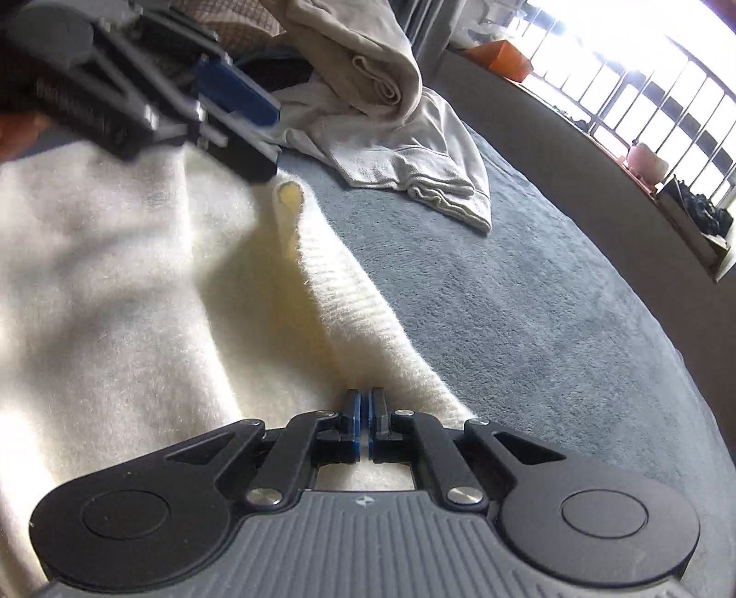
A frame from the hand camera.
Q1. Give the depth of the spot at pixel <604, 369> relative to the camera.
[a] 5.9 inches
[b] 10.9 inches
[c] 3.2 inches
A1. b

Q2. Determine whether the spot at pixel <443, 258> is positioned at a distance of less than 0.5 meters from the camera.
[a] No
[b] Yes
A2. b

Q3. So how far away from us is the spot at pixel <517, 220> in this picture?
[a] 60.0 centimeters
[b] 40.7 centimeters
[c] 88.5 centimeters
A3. b

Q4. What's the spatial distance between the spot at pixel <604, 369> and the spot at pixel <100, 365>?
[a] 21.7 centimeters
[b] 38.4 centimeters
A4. b

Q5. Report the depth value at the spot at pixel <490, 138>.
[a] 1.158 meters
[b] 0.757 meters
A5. a

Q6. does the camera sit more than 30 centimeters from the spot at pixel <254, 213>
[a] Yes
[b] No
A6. b

